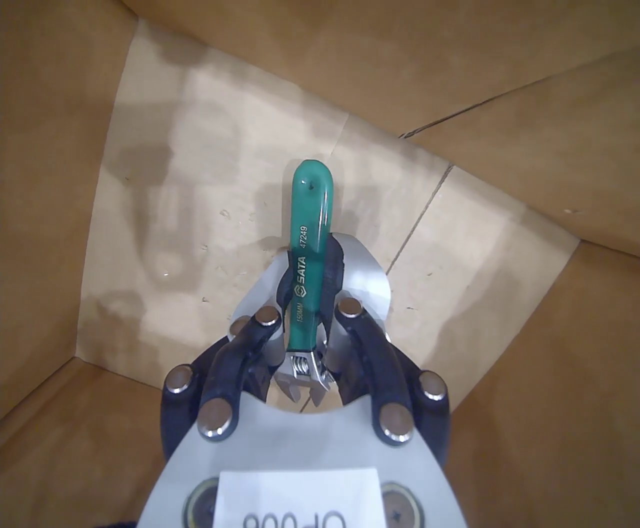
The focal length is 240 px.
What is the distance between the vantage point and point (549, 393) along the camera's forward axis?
126mm

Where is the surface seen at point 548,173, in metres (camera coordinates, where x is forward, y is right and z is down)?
(0.082, 0.086, -0.028)

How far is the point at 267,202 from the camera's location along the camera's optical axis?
135mm

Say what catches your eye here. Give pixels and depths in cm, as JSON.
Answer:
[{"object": "wrench", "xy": [311, 200], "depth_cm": 11.5}]

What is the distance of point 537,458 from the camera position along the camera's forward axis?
11.6 centimetres

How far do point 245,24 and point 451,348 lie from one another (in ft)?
0.684

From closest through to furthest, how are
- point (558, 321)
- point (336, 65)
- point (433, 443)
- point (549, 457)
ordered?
point (433, 443) → point (336, 65) → point (549, 457) → point (558, 321)

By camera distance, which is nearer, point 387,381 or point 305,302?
point 387,381

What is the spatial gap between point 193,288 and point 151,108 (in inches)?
4.02

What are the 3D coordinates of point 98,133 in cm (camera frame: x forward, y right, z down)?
(11.7, -11.2, -6.1)

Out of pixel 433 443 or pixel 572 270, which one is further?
pixel 572 270

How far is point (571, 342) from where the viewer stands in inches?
4.99

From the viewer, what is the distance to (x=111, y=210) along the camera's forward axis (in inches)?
5.31

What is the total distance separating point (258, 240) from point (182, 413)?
0.309 feet

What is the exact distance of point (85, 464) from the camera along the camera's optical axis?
0.376ft

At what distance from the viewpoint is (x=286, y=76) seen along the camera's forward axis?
113 millimetres

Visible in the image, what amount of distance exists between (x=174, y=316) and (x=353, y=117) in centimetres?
16.1

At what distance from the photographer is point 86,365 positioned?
0.163 meters
